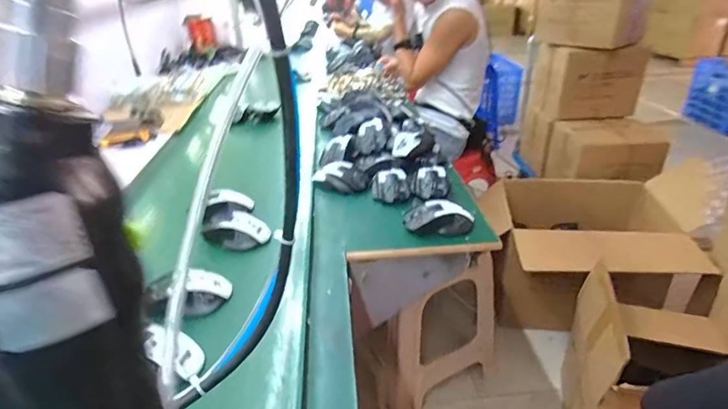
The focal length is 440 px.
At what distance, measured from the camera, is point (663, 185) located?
60.48 inches

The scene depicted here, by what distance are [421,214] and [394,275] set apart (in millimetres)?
110

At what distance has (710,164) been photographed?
53.83 inches

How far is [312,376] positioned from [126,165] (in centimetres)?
90.6

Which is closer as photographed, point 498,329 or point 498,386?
point 498,386

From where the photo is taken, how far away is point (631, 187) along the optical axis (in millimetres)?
1688

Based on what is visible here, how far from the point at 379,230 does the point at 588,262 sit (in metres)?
0.735

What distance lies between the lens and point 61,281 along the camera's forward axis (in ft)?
0.345

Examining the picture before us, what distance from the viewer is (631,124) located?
2110mm

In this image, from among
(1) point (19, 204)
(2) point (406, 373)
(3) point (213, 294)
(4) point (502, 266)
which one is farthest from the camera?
(4) point (502, 266)

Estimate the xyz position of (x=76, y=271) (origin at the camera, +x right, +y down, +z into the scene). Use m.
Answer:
(-0.069, 0.016, 0.107)

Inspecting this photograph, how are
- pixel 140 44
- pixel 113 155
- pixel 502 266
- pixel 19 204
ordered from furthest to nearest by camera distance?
pixel 140 44
pixel 502 266
pixel 113 155
pixel 19 204

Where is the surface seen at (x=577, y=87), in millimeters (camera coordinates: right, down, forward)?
(1006, -554, 2083)

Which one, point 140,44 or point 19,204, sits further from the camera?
point 140,44

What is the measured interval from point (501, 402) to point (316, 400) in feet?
3.361

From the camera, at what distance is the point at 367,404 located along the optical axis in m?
1.272

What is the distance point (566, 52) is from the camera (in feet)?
6.543

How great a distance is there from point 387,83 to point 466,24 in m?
0.309

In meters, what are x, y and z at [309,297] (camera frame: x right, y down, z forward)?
(-0.077, 0.131, 0.621)

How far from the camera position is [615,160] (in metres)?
1.941

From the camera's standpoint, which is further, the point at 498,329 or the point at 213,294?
the point at 498,329

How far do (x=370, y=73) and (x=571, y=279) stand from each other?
971 mm

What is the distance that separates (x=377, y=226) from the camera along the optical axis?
0.825m
